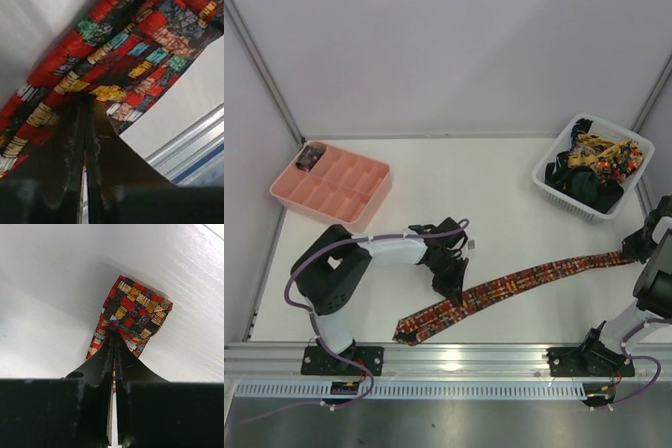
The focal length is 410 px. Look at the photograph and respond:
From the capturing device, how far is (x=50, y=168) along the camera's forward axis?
0.088 m

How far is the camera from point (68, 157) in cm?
9.5

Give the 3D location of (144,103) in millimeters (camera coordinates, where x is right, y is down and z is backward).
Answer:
(13, -4, -164)

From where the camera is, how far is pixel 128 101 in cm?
15.6

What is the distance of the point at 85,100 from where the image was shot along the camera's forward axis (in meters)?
0.141

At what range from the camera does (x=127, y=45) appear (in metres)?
0.129

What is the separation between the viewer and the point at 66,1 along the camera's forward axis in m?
0.106

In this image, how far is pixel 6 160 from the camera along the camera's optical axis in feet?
0.477

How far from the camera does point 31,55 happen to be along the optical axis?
0.115 m

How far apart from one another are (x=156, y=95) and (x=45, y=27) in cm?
6.6

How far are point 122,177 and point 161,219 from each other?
50 mm

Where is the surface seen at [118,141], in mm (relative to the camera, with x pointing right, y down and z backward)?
(1, 7, -106)

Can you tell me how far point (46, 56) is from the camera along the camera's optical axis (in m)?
0.119

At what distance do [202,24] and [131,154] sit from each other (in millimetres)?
62

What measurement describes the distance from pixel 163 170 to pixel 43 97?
15.4 cm

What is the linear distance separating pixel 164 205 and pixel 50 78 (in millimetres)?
95

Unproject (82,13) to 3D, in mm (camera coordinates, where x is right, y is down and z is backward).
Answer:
(-8, -28, -113)

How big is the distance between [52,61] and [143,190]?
0.296 ft
